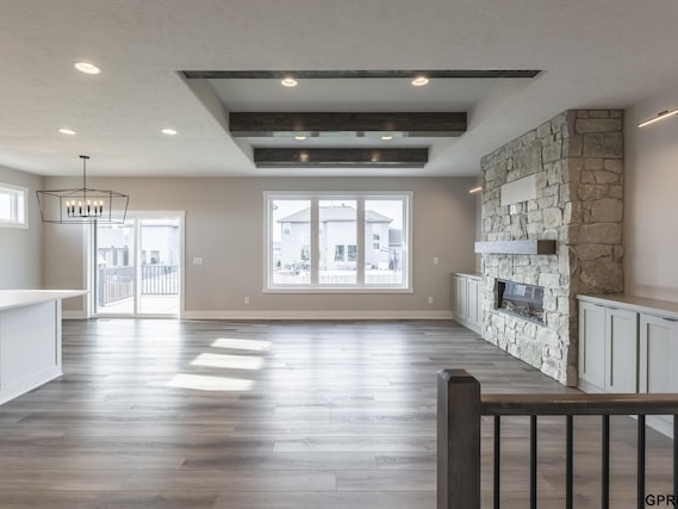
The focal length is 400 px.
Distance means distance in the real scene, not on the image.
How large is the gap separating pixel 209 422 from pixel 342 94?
340 cm

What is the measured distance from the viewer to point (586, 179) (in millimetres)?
3973

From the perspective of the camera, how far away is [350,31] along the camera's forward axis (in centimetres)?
247

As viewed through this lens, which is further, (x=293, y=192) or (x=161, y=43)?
(x=293, y=192)

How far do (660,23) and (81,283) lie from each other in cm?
865

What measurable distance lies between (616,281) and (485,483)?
8.87 feet

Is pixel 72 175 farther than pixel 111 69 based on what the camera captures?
Yes

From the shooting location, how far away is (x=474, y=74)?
3404mm

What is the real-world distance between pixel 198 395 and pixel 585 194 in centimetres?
419

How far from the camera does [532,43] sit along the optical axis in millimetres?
2637

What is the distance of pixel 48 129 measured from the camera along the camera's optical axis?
442 cm

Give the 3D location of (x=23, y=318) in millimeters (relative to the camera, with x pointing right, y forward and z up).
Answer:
(-3003, 3696, -611)

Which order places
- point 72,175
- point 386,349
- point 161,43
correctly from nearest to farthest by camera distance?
point 161,43
point 386,349
point 72,175

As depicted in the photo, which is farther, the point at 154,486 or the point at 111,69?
the point at 111,69

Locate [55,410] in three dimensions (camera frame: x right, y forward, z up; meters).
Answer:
(-2.39, 3.28, -1.31)

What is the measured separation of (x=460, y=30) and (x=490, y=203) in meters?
3.71

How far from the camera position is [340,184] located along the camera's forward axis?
7558 millimetres

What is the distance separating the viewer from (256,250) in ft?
24.7

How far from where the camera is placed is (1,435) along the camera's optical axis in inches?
112

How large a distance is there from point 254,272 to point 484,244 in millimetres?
4140

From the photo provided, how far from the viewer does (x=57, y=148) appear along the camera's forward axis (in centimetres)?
530

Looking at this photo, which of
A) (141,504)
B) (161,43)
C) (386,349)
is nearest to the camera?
(141,504)

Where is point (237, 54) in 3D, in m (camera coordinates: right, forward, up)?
(-0.70, 2.73, 1.39)
